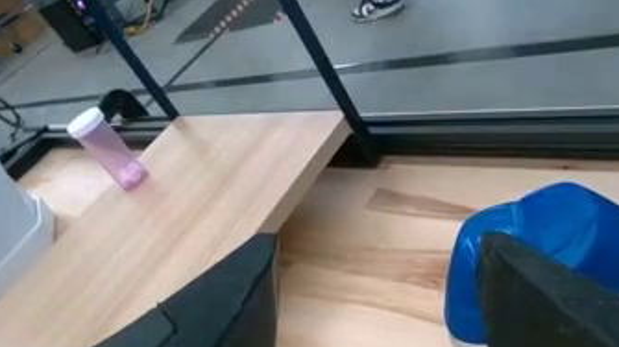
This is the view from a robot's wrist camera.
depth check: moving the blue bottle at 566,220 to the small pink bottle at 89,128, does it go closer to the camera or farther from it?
Farther.

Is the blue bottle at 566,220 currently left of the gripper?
No.

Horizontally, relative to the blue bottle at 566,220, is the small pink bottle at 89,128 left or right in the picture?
Left.

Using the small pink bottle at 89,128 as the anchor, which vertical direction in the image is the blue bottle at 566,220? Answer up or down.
Down.

